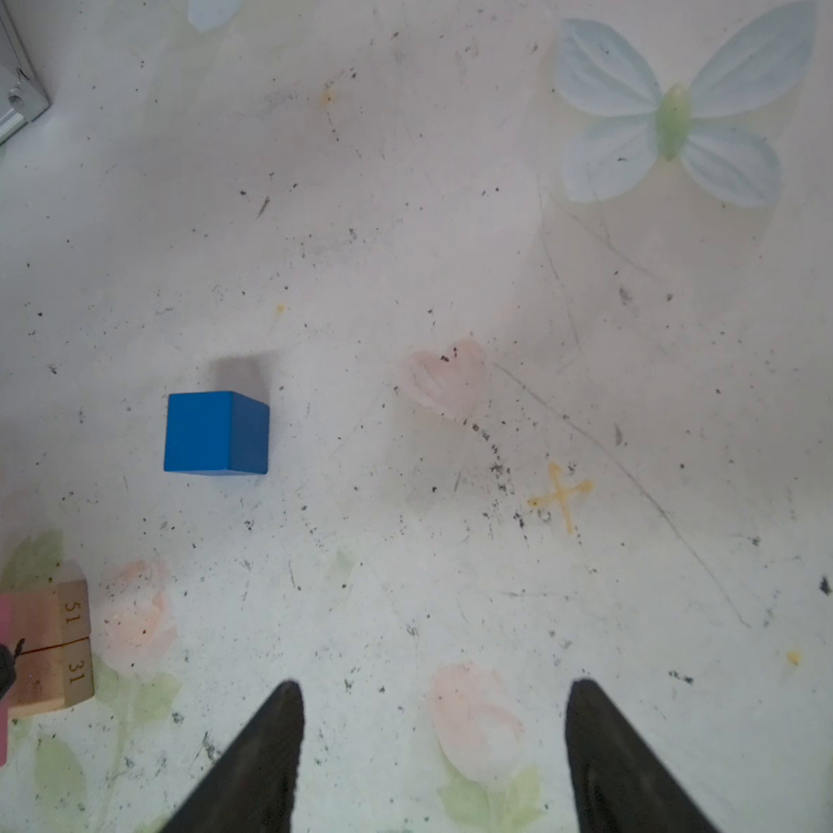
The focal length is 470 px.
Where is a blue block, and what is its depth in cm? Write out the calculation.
Location: (214, 423)
Opposite edges: (215, 474), (217, 392)
Span in the image = √((217 − 215)² + (474 − 392)²) = 82 px
Real span ≈ 3.1 cm
Depth = focal length × real span / span in the image = 470 × 3.1 / 82 = 17.8 cm
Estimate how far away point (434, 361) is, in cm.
20.4
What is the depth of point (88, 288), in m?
0.241
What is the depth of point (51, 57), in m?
0.264
